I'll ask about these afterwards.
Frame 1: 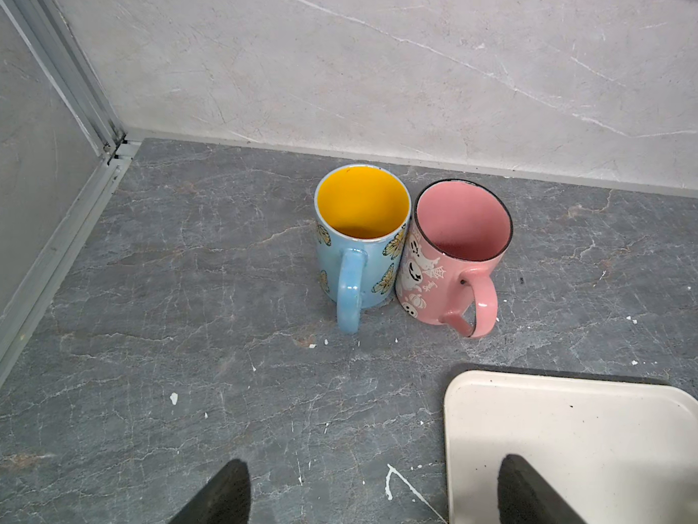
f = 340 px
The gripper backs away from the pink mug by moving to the left.
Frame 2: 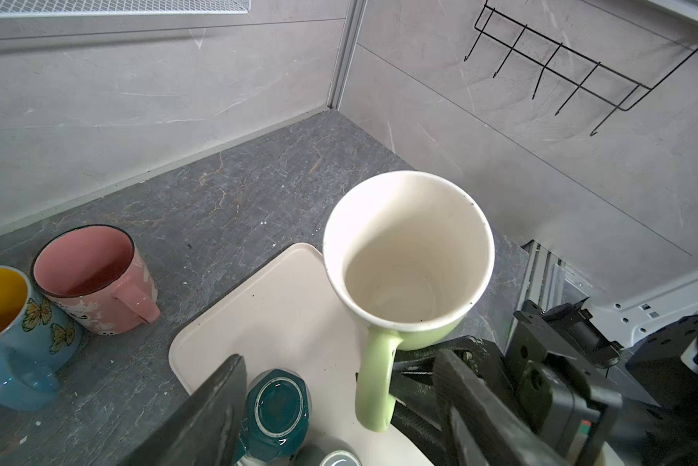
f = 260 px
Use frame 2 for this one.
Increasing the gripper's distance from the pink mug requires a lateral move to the right.
